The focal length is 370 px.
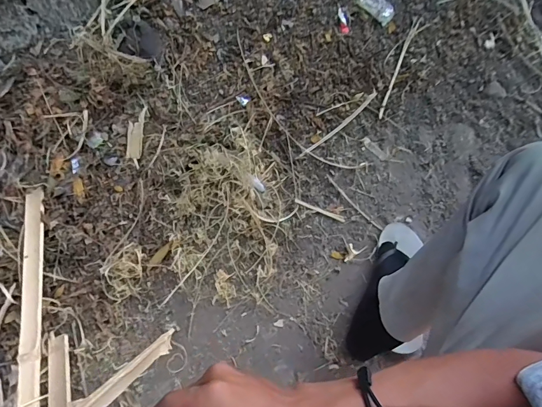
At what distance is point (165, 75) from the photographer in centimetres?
81.6

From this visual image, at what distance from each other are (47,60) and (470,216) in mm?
826

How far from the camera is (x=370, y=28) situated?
37.59 inches

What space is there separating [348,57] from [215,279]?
61.8cm

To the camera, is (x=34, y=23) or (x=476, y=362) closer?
(x=476, y=362)

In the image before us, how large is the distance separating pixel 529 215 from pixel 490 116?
25.33 inches

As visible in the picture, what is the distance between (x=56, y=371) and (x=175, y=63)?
66.4 cm

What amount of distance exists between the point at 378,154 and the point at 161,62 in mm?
535

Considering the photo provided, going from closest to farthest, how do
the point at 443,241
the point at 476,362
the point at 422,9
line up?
the point at 476,362 → the point at 443,241 → the point at 422,9

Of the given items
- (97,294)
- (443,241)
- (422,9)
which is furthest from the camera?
(422,9)

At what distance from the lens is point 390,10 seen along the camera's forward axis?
3.180 ft

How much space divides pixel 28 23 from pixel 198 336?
2.325ft

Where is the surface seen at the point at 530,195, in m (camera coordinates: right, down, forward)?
(0.272, -0.008, 0.387)

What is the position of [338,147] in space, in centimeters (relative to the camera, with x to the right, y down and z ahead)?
(15.9, -13.2, 86.8)

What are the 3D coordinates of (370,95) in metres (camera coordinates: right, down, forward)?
(0.245, -0.267, 0.908)

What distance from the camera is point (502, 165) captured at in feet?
1.44

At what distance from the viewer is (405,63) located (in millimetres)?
941

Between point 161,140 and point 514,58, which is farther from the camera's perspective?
point 514,58

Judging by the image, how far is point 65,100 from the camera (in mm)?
749

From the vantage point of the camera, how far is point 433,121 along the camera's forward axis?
2.988ft

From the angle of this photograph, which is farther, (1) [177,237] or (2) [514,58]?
(2) [514,58]

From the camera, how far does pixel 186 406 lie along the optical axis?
0.29 m

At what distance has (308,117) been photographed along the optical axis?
2.867 feet
